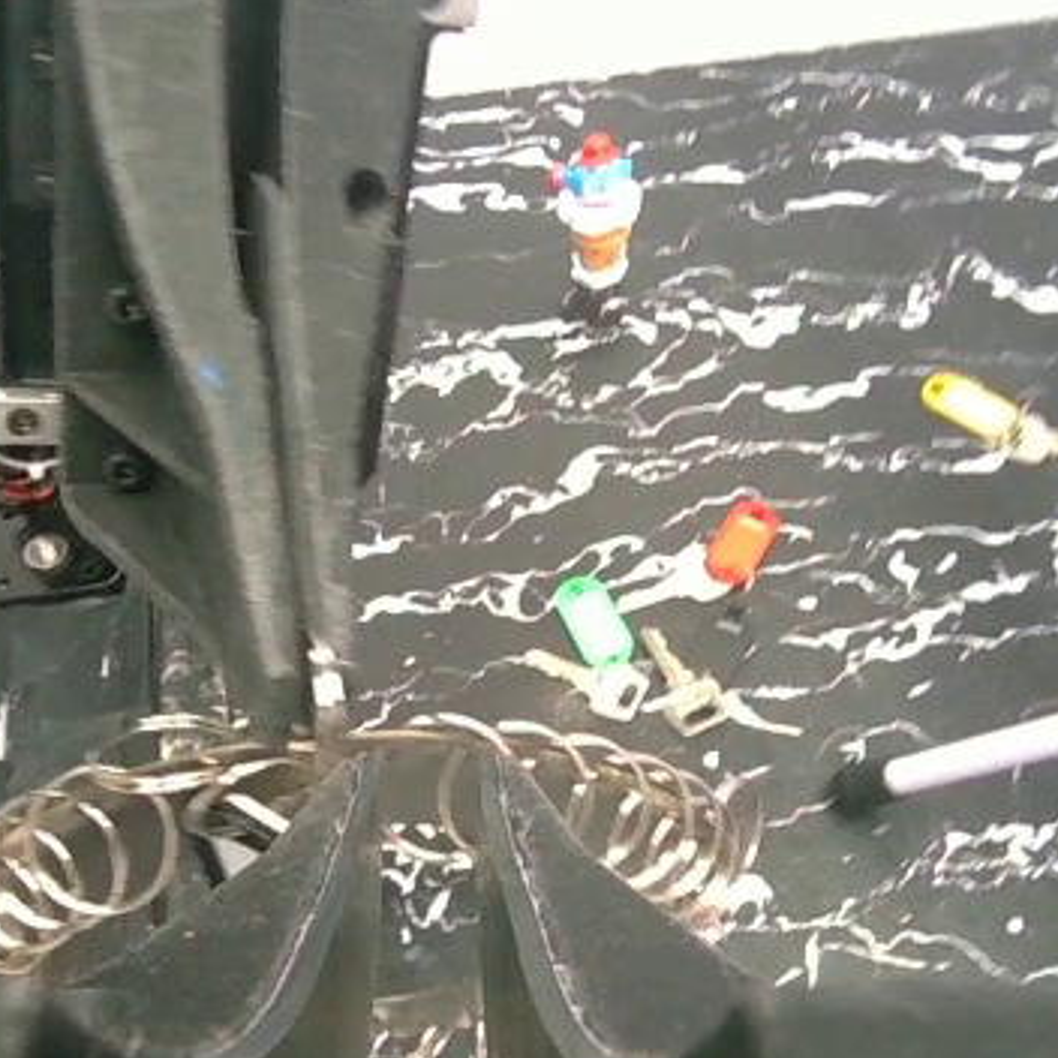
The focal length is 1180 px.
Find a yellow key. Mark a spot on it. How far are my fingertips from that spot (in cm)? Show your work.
Where the fingertips would meet: at (428, 785), depth ≈ 14.9 cm
Yellow key: at (957, 398), depth ≈ 57.5 cm
Ahead = object depth − fingertip depth = 57.5 − 14.9 = 42.6 cm
Right of the fingertips ≈ 25.5 cm
Down from the fingertips ≈ -13.2 cm
Straight-line distance = √(ahead² + right² + down²) = √(42.6² + 25.5² + (-13.2)²) = 51.4 cm
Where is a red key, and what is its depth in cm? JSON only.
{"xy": [749, 527], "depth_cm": 53.7}
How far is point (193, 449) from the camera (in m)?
0.17
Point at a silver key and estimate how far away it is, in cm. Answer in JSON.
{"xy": [614, 689], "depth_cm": 49.8}
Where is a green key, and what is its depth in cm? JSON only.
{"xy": [581, 599], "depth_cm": 52.2}
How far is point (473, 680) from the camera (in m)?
0.51
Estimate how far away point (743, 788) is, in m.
0.47
